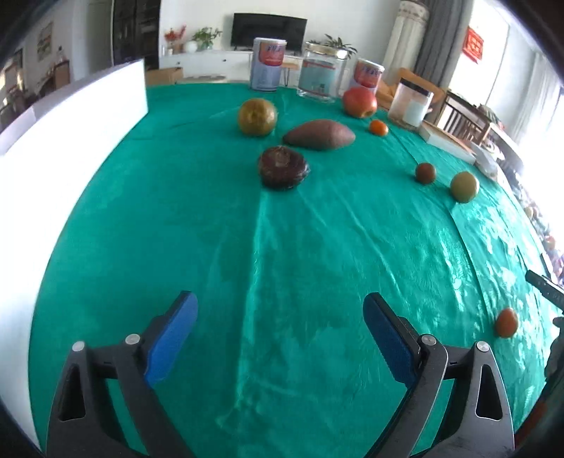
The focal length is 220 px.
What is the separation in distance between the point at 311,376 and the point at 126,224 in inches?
6.63

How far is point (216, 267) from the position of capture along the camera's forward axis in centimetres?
13.5

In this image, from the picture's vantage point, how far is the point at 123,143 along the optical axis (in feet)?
0.69

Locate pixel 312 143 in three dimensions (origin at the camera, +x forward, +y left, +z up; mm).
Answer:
(231, -38, 102)

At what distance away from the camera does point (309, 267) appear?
145 millimetres

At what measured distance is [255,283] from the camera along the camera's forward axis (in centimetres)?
13.2

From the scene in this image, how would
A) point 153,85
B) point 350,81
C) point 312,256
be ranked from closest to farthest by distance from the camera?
point 312,256 < point 350,81 < point 153,85

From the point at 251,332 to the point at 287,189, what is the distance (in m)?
0.12

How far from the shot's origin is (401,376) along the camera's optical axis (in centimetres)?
6.2

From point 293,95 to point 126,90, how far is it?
321 millimetres

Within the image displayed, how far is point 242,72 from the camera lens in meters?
1.99

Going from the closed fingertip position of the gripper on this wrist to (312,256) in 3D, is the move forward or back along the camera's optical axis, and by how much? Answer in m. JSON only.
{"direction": "forward", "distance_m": 0.020}

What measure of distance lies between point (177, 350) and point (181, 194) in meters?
0.13

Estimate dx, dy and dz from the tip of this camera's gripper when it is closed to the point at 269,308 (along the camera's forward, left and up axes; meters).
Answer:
(-0.007, 0.006, -0.009)

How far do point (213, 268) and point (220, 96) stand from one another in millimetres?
344

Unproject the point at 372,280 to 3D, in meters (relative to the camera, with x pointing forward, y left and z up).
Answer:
(0.144, -0.067, -0.034)

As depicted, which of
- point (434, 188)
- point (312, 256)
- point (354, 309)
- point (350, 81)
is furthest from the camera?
point (350, 81)

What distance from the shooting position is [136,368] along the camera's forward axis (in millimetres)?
51

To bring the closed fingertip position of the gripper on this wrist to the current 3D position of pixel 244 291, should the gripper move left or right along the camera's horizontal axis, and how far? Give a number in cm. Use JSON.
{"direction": "left", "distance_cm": 2.1}

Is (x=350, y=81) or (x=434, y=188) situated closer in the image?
(x=434, y=188)

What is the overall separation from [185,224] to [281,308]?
92 mm

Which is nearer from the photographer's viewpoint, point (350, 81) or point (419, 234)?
point (419, 234)

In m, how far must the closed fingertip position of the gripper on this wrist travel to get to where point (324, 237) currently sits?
0.06

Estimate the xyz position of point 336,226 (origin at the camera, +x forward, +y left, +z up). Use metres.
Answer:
(0.171, -0.046, 0.006)

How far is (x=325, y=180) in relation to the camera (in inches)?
8.17

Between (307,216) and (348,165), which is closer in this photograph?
(307,216)

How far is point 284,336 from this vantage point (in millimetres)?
114
